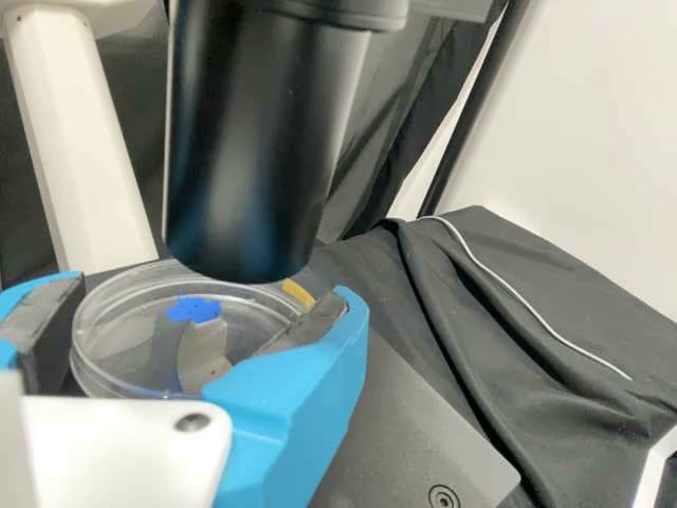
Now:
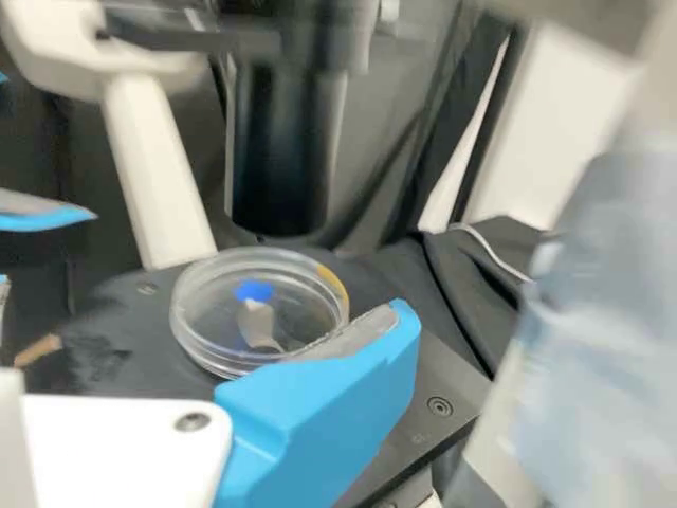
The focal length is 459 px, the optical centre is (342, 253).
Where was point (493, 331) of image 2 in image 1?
[467, 338]
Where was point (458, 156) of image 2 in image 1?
[436, 142]
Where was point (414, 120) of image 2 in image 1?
[393, 96]
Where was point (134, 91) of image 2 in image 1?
[51, 30]
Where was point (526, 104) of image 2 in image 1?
[513, 90]
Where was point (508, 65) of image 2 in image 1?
[498, 45]
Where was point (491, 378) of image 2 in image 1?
[465, 392]
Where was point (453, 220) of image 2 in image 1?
[425, 207]
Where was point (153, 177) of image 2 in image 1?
[71, 149]
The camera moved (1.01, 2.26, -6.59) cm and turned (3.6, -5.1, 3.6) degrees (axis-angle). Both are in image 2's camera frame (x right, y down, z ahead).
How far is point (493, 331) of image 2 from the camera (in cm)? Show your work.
Match in image 1: (467, 338)
Lens distortion: small
Corrected for the turn = (467, 338) rotated by (-3.6, 5.1, -3.6) degrees = (520, 361)
Parallax in y = 361 - 331 = 30 px
Pixels from centre = 361 - 253 = 108 px
Depth = (focal length × move down - pixels from centre × move ahead) / parallax = (459 × 2.26 - 108 × (-6.59)) / 30 = (1037.34 - (-711.72)) / 30 = 1749.06 / 30 = 58.3 cm
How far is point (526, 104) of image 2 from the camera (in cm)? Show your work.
Match in image 1: (513, 90)
Lens distortion: small
Corrected for the turn = (513, 90) rotated by (-3.6, 5.1, -3.6) degrees = (547, 105)
Parallax in x = 547 - 526 = 21 px
Pixels from centre = 547 - 342 = 205 px
Depth = (focal length × move right - pixels from centre × move ahead) / parallax = (459 × 1.01 - 205 × (-6.59)) / 21 = (463.59 - (-1350.95)) / 21 = 1814.54 / 21 = 86.4 cm
